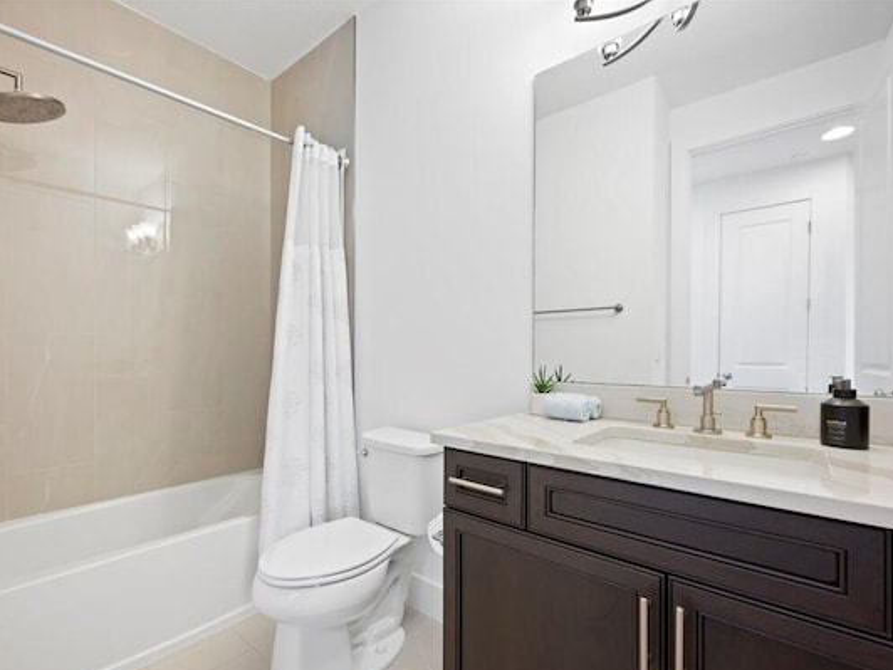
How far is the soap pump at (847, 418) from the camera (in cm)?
105.0
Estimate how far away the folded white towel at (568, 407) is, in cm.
147.7
